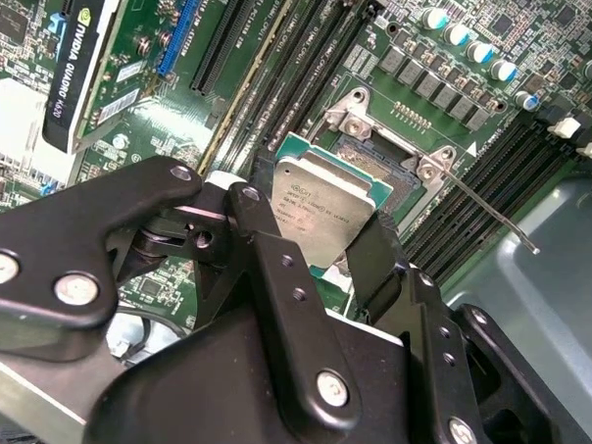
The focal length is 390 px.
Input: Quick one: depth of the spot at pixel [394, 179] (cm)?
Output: 20.6 cm.
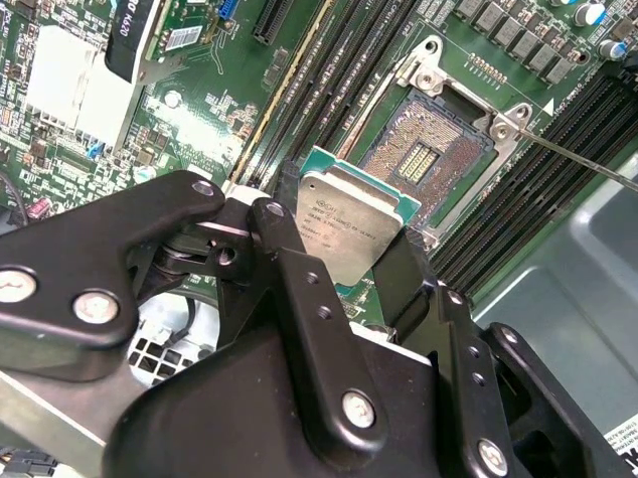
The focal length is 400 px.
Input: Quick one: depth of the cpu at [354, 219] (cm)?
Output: 15.0 cm.
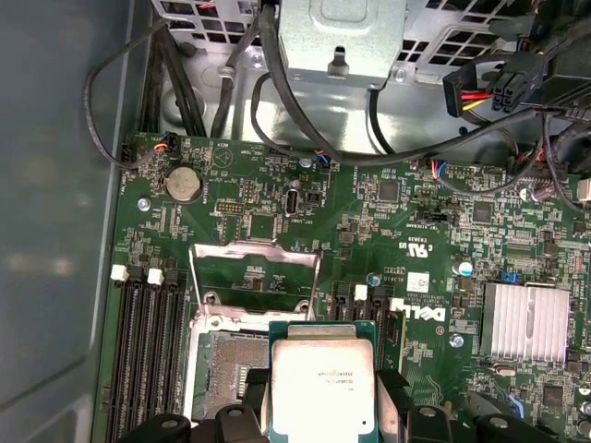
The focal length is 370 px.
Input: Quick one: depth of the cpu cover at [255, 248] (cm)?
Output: 21.8 cm.
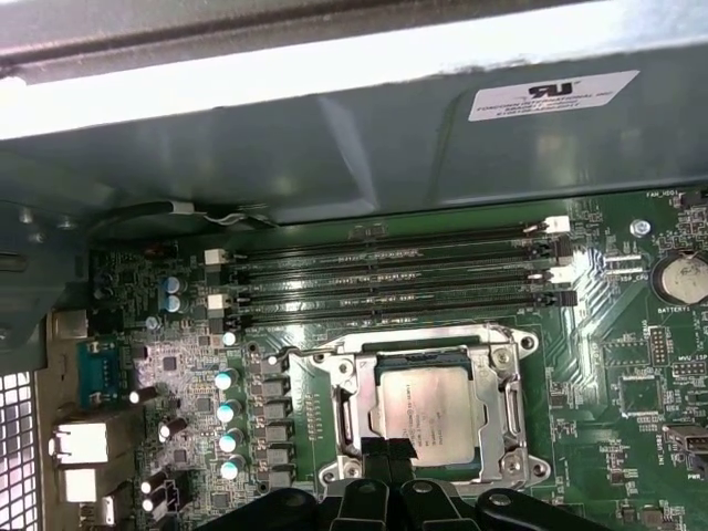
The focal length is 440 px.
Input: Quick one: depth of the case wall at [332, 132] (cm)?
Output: 10.5 cm.
